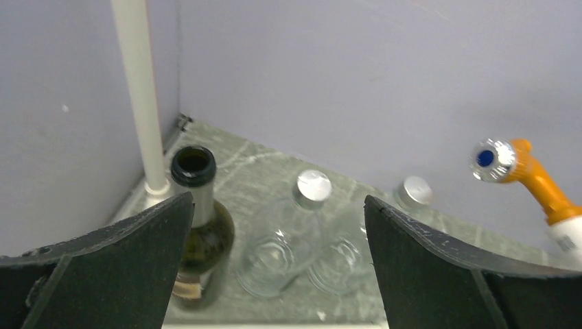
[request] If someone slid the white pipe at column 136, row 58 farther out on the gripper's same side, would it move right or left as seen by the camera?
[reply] Left
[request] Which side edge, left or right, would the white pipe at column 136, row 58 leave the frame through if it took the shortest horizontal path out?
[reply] Left
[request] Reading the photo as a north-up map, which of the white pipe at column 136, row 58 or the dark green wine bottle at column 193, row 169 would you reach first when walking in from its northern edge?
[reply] The white pipe
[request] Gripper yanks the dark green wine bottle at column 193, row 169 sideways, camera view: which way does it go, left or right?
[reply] Right
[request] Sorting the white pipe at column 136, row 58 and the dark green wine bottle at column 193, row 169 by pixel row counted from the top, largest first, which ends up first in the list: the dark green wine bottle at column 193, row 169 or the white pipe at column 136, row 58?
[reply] The dark green wine bottle
